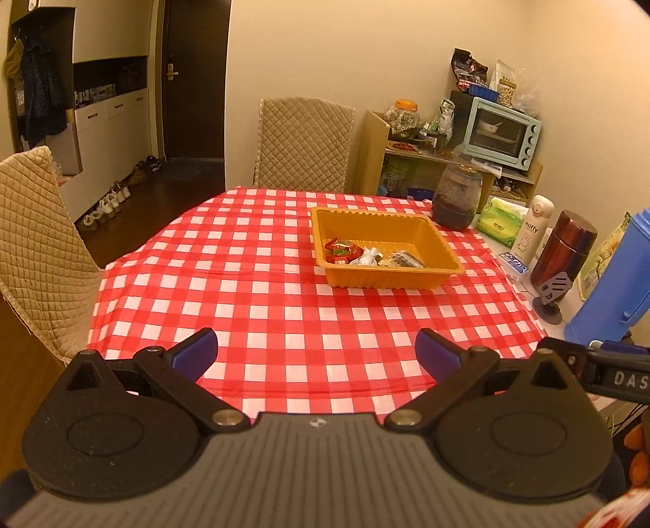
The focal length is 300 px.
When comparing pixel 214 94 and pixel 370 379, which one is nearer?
pixel 370 379

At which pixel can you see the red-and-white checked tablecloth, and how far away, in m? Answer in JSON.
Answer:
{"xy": [264, 293], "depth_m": 0.508}

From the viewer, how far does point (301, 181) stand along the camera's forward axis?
140.8 centimetres

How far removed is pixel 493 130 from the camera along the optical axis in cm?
123.4

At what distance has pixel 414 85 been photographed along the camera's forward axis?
4.483ft

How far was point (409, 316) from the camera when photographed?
0.50 metres

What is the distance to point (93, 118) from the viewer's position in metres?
1.71

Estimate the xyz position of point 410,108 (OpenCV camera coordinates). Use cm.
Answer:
(45.3, -72.0, 129.8)

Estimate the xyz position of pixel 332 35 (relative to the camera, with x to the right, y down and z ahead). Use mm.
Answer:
(77, -1103, 1220)

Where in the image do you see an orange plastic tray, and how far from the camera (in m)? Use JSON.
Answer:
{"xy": [443, 248], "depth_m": 0.578}

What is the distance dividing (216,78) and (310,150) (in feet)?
6.84

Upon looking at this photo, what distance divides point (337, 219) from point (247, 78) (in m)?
1.14

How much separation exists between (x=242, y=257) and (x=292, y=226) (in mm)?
160

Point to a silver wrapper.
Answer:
(368, 258)

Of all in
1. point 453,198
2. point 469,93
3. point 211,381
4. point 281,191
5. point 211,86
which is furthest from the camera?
point 211,86

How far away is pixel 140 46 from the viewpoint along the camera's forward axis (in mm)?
2052

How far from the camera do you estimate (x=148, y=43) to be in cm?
216.6

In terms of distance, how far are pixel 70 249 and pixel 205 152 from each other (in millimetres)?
2554

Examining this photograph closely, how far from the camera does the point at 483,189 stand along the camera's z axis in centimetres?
133.8

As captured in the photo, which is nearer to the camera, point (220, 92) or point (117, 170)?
point (117, 170)

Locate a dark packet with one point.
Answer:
[404,260]
